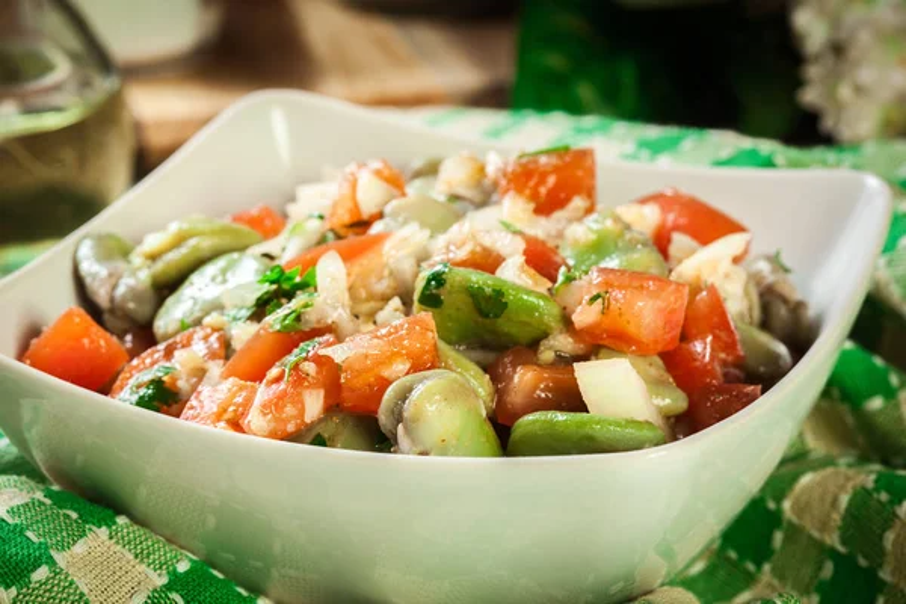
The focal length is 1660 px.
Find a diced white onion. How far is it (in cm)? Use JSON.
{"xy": [616, 391], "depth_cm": 27.0}
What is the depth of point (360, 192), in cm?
33.9
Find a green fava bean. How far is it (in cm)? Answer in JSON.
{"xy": [579, 434], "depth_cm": 26.1}
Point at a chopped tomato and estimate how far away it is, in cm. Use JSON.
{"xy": [625, 310], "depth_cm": 28.1}
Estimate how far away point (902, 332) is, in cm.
37.2
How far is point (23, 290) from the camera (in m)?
0.317
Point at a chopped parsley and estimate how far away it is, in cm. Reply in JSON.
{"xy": [150, 390], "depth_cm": 28.8}
